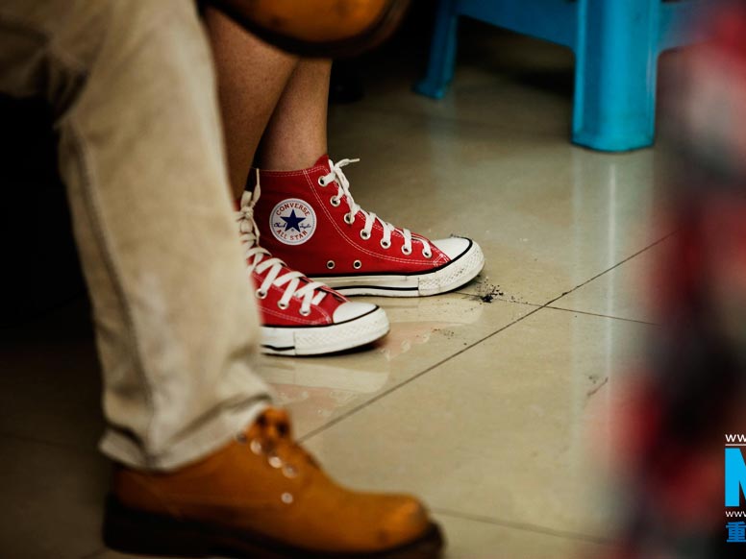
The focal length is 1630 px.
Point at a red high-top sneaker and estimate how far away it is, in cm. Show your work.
Location: (355, 237)
Edge pixels: (261, 201), (462, 283)
Size in the image = √((462 − 261)² + (283 − 201)²) = 217 px
Real size ≈ 22.0 cm
Depth = focal length × real size / size in the image = 1630 × 22.0 / 217 = 165.3 cm
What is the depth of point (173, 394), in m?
1.140
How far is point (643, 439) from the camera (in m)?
0.821
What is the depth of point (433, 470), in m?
1.320
